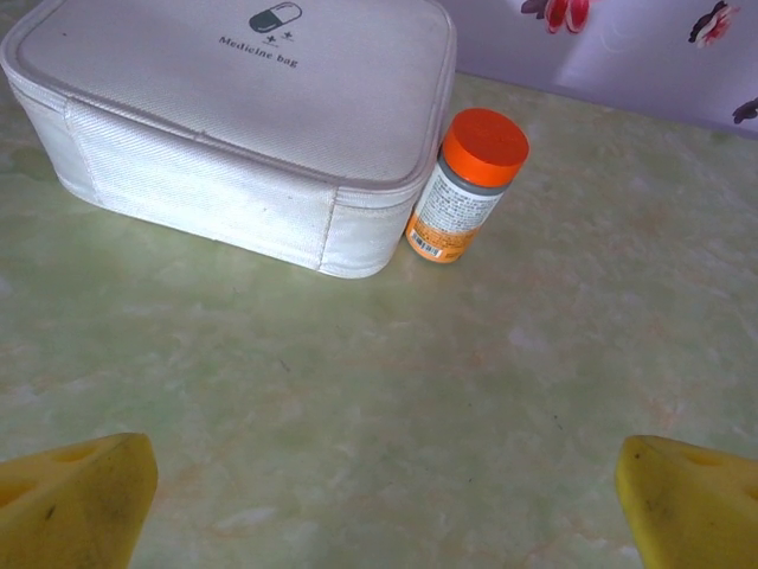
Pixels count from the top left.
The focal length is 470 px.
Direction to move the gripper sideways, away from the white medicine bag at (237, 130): right.
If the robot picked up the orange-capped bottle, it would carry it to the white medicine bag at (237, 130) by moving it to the left in the frame.
